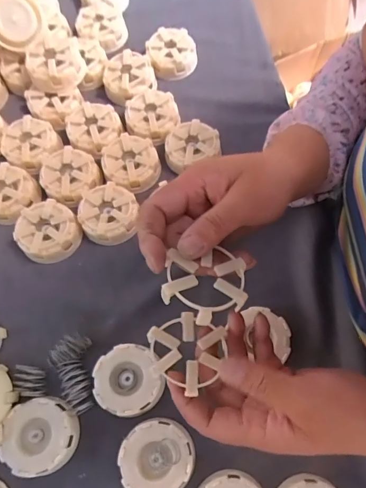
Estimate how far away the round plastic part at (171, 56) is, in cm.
48.6
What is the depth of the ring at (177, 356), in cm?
27.2
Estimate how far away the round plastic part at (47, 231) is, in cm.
40.1
